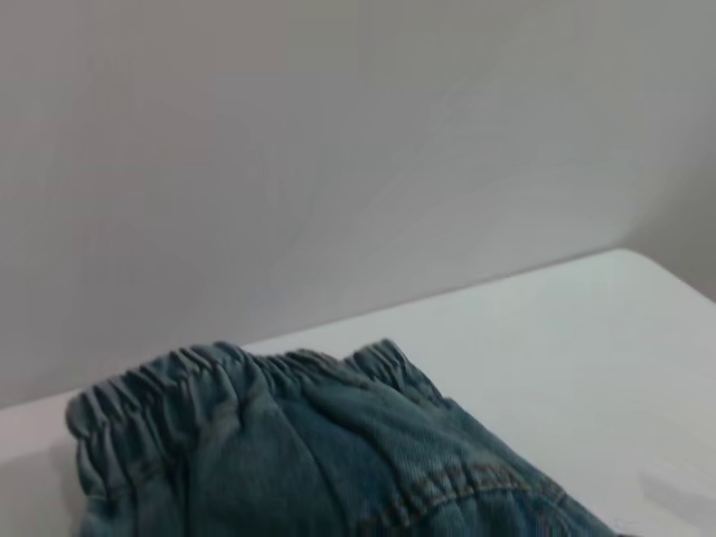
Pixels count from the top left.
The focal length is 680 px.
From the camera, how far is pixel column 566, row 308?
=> Approximately 51.4cm
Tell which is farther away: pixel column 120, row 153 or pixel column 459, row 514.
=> Pixel column 120, row 153
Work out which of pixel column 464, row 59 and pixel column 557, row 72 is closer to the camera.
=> Pixel column 464, row 59
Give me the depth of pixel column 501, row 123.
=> Approximately 39.8cm
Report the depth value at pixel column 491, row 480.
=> Approximately 22.9cm
